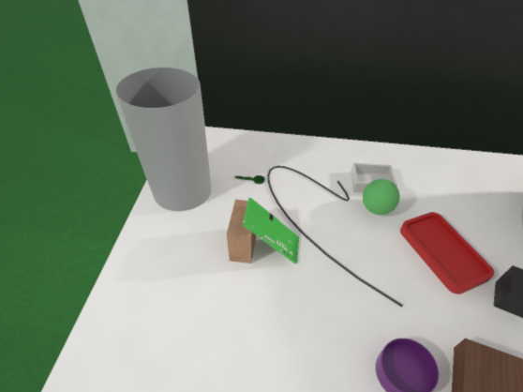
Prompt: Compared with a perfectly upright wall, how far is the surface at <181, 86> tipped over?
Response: approximately 1 deg

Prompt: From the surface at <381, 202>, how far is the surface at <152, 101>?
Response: approximately 36.4 cm

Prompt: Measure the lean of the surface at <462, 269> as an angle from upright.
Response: approximately 90 deg

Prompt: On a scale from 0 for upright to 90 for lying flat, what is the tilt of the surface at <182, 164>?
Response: approximately 1 deg

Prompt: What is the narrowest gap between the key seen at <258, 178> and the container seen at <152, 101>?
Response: approximately 4.3 cm

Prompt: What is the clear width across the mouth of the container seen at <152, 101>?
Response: approximately 10.0 cm

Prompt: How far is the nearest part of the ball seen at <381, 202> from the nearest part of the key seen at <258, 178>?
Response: approximately 16.6 cm

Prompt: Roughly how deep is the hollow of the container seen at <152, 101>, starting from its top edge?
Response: approximately 17.9 cm

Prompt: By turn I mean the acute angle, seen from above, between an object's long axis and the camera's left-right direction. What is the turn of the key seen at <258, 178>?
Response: approximately 10 deg

